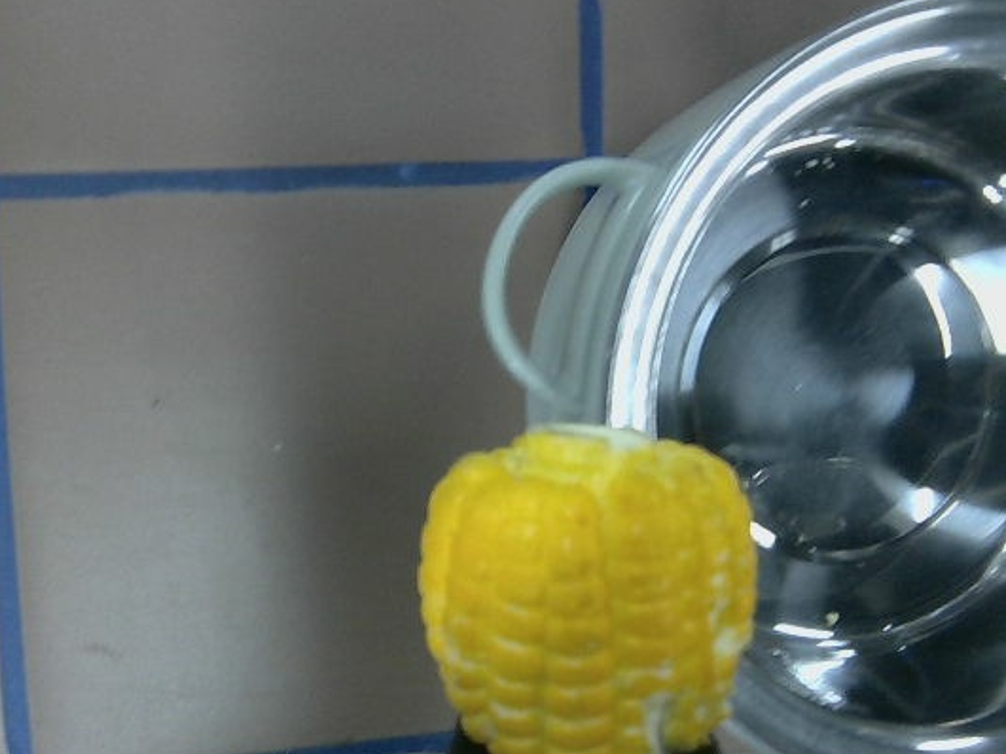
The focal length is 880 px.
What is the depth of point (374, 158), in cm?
35.4
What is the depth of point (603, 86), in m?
0.363
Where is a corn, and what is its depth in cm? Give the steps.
Pixel: (588, 569)
Opposite edges: (429, 640), (747, 640)
Apparent size = 747 - 429 = 318 px
Physical size ~ 4.6 cm
Depth = focal length * physical size / apparent size = 880 * 4.6 / 318 = 12.7 cm
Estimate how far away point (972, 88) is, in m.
0.294
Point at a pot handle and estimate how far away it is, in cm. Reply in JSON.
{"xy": [622, 173], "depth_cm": 28.5}
